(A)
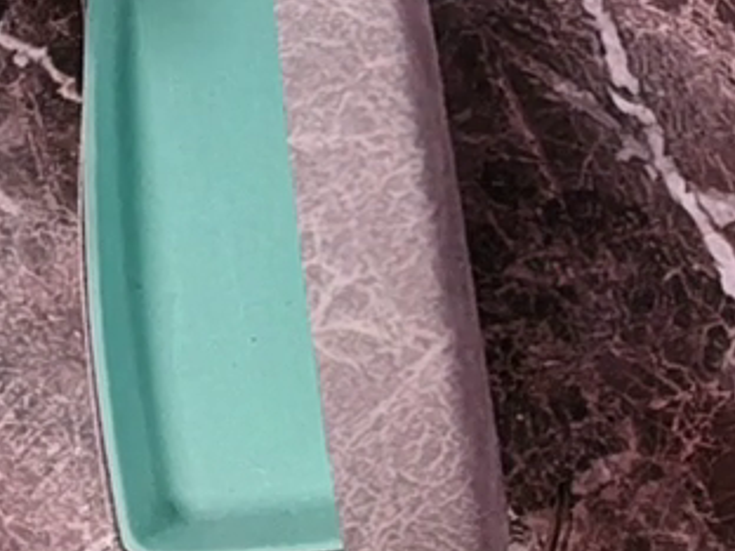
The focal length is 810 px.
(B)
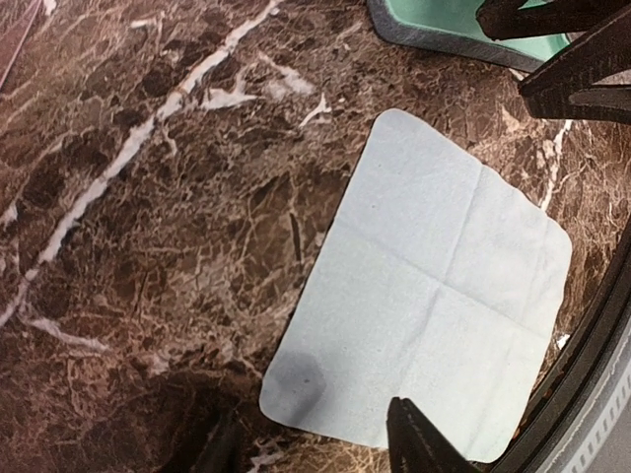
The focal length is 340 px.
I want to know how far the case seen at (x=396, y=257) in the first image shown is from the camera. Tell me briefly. 3.8 inches or so.
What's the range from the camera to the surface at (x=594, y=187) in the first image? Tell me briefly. Looks like 7.1 inches.
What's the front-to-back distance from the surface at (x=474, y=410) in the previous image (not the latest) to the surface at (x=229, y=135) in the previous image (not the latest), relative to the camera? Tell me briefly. Just about 3.3 inches.
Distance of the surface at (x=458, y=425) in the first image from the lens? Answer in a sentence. The depth is 3.7 inches.
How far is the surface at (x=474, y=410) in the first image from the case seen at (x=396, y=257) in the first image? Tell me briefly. ~0.9 inches
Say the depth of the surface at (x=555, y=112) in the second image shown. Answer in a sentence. It's about 3.3 inches away.
